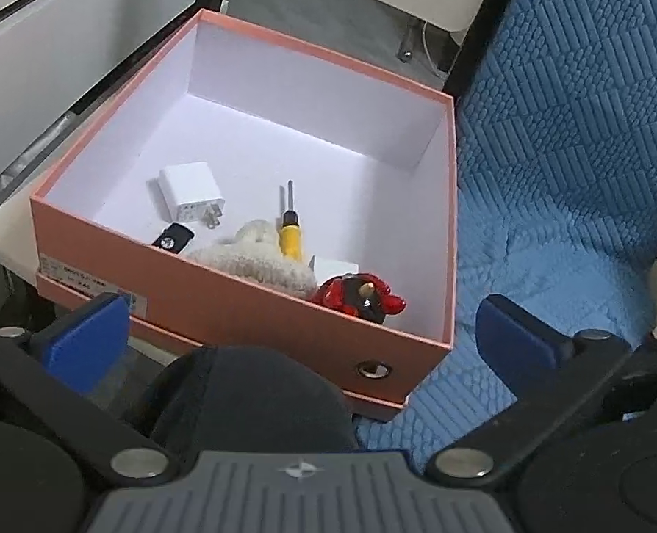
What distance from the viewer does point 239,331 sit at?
39.1cm

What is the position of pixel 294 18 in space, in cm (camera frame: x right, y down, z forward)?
(-10.0, -74.2, 154.4)

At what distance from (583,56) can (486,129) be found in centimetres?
14.4

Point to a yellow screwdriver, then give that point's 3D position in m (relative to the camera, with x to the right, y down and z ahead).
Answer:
[289, 228], at (-0.038, -0.036, 0.533)

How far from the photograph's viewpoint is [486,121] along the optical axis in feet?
1.982

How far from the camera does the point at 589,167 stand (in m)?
0.618

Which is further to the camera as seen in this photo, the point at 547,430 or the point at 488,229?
the point at 488,229

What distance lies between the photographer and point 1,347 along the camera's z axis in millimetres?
87

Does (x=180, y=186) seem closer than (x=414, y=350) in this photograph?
No

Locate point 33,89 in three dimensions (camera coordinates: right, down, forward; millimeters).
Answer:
(-365, -207, 586)

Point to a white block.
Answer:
[334, 264]

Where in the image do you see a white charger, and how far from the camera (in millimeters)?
(191,192), 515 millimeters

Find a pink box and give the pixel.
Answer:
[231, 290]

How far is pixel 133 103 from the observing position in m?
0.475

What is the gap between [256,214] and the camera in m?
0.563

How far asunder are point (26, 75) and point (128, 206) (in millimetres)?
229

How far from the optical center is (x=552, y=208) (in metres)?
0.669

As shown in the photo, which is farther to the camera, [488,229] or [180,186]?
[488,229]

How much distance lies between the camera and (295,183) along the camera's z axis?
1.981 feet

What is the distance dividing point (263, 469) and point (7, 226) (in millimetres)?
495

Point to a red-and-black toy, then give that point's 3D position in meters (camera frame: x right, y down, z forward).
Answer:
(360, 294), at (0.024, 0.021, 0.424)

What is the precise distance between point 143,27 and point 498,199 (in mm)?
593

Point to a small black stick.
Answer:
(171,238)
